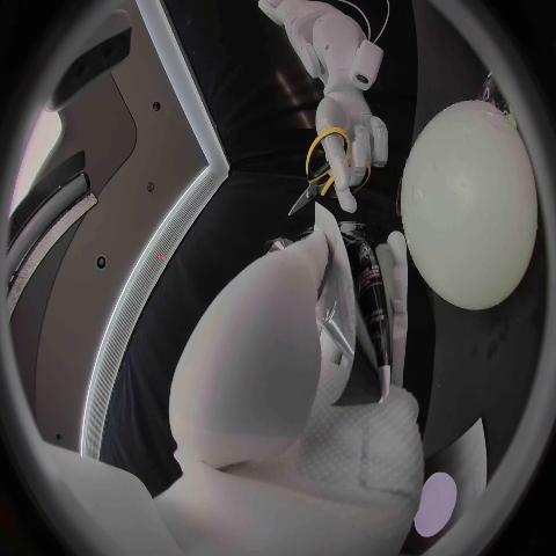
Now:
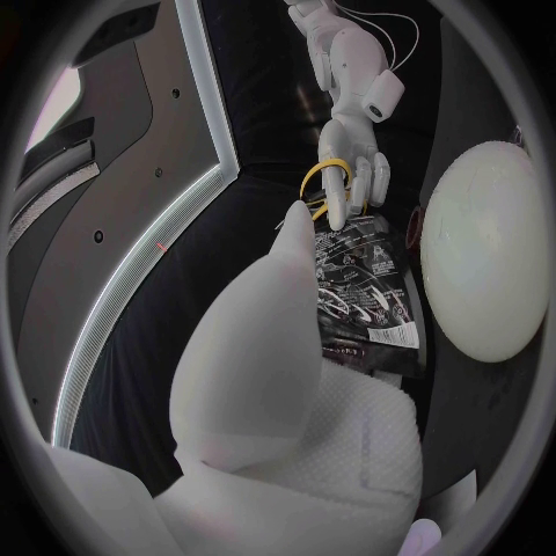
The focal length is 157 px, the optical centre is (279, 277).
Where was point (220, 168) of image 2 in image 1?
[210, 170]
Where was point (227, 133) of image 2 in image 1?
[213, 134]
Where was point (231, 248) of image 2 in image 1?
[231, 246]
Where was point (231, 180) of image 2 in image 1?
[222, 179]
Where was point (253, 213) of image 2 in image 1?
[248, 208]
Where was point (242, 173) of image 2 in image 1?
[233, 170]
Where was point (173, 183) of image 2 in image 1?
[166, 194]
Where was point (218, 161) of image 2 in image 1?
[207, 163]
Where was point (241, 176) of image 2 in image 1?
[232, 173]
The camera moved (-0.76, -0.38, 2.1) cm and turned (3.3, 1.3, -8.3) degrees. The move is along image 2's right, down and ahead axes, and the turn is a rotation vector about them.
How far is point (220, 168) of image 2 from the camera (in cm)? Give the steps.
In image 1: (210, 170)
Lens distortion: too large to triangulate
Estimated depth ≈ 126.8 cm
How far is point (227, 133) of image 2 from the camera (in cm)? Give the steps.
In image 1: (213, 134)
Lens distortion: too large to triangulate
Estimated depth ≈ 115.8 cm
